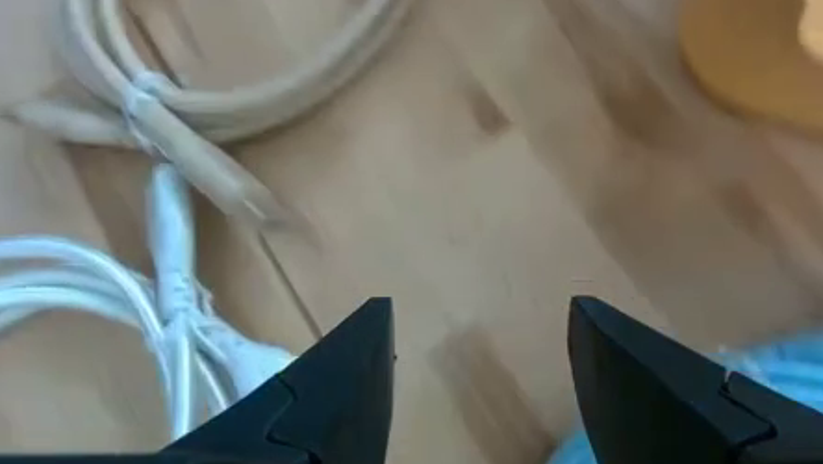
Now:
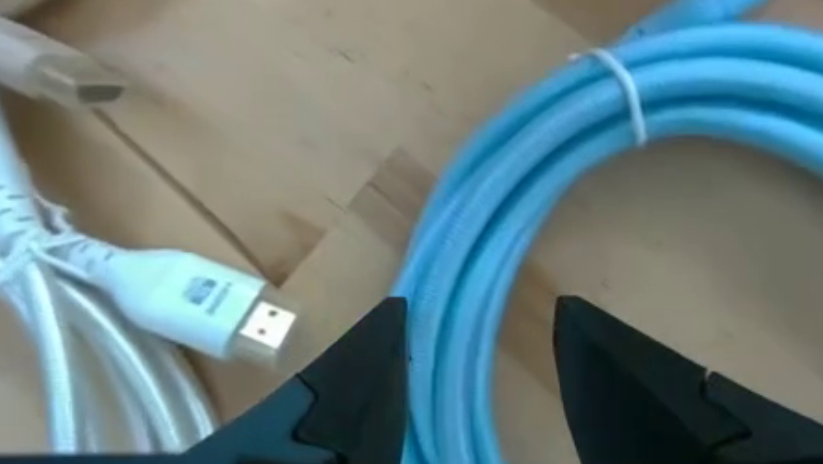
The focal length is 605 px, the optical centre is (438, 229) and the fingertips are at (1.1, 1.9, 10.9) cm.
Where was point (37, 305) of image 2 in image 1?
[180, 369]
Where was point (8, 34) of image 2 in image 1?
[227, 167]
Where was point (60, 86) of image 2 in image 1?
[251, 215]
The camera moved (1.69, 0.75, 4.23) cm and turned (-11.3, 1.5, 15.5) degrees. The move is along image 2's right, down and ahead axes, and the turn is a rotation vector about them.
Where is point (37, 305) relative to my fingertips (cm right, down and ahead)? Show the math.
Match in image 1: (180, 369)
Lens distortion: small
With the camera's turn undone = (180, 369) rotated by (11.3, -1.5, -15.5) degrees = (201, 313)
Parallax in x = 201 - 37 = 164 px
Pixels from centre = 201 - 438 = -237 px
Depth = (focal length * move right - pixels from centre * move ahead) / parallax = (605 * 1.69 - (-237) * 4.23) / 164 = (1022.45 - (-1002.51)) / 164 = 2024.96 / 164 = 12.3 cm
Right of the camera = (x - centre x) * depth / focal length = (37 - 438) * 12.3 / 605 = -8.2 cm
Down from the camera = (y - centre y) * depth / focal length = (305 - 229) * 12.3 / 605 = 1.5 cm
From the fingertips = (right, down, depth) - fingertips = (-8.2, 1.5, 12.3) - (1.1, 1.9, 10.9) = (-9.3, -0.4, 1.4) cm
Between the fingers? no
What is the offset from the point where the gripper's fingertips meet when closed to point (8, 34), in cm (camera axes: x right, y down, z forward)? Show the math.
Match in image 1: (227, 167)
Lens distortion: small
With the camera's turn undone = (227, 167) rotated by (11.3, -1.5, -15.5) degrees = (177, 107)
Parallax in x = 177 - 8 = 169 px
Pixels from centre = 177 - 438 = -261 px
Depth = (focal length * move right - pixels from centre * move ahead) / parallax = (605 * 1.69 - (-261) * 4.23) / 169 = (1022.45 - (-1104.03)) / 169 = 2126.48 / 169 = 12.6 cm
Right of the camera = (x - centre x) * depth / focal length = (8 - 438) * 12.6 / 605 = -9.0 cm
Down from the camera = (y - centre y) * depth / focal length = (34 - 229) * 12.6 / 605 = -4.1 cm
From the fingertips = (right, down, depth) - fingertips = (-9.0, -4.1, 12.6) - (1.1, 1.9, 10.9) = (-10.1, -6.0, 1.7) cm
Between the fingers? no
